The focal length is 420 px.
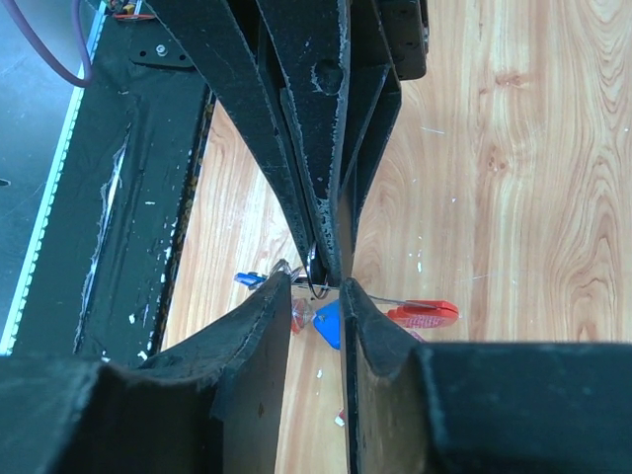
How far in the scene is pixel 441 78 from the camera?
1.350 ft

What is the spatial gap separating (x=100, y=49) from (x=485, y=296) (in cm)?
44.3

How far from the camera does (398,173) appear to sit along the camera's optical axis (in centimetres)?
39.2

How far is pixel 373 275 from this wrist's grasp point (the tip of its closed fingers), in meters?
0.229

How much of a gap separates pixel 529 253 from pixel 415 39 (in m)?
0.295

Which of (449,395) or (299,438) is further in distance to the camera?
(299,438)

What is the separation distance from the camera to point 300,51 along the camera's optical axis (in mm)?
101

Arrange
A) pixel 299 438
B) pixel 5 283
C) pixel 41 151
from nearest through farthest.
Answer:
pixel 299 438, pixel 5 283, pixel 41 151

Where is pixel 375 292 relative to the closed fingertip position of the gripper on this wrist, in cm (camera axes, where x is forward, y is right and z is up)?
(21.9, 5.3, -3.2)

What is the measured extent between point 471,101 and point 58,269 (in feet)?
1.356

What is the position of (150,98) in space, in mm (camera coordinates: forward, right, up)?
(416, -161, 135)

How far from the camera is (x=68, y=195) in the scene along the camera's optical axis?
39.7cm

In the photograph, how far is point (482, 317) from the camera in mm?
360

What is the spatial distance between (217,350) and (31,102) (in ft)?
1.489

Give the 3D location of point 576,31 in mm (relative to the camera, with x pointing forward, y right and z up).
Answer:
(417, 265, 210)

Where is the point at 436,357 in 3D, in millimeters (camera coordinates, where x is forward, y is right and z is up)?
(33, 10, -10)

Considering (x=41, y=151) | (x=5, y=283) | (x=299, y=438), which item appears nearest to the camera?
(x=299, y=438)

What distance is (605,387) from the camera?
31 millimetres

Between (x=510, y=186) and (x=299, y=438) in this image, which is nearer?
(x=299, y=438)

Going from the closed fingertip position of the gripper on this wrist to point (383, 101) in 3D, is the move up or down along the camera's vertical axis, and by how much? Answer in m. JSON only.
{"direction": "up", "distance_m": 0.069}

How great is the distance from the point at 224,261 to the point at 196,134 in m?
0.127

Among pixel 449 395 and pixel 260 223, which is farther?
pixel 260 223

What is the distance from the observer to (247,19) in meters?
0.102

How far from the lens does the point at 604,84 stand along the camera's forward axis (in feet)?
1.321

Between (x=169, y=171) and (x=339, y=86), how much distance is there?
1.074ft

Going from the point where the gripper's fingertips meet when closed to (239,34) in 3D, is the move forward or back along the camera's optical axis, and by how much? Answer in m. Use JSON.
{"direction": "back", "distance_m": 0.048}

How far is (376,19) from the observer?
4.55 inches
